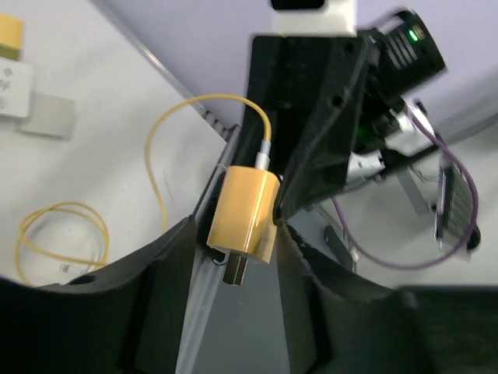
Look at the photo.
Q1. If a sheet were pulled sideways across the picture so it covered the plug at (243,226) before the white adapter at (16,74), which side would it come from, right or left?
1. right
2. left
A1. 1

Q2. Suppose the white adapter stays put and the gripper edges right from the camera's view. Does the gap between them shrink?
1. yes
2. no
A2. 2

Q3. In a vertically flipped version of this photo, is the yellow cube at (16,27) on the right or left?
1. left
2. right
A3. 1

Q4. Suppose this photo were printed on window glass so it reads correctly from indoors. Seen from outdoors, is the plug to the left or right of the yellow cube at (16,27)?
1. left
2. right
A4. 1

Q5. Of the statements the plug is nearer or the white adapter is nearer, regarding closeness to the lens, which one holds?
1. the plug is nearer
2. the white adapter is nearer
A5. 1

